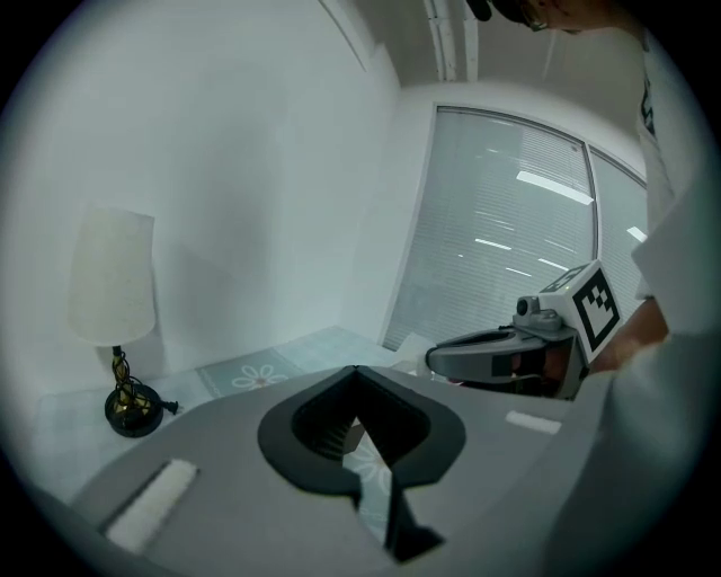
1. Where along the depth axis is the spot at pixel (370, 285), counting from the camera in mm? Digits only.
937
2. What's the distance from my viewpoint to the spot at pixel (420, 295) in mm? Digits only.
853
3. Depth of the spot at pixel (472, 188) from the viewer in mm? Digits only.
741
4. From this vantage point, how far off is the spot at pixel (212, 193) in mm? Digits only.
287
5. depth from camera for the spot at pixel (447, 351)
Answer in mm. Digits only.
141
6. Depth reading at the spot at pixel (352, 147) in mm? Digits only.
657
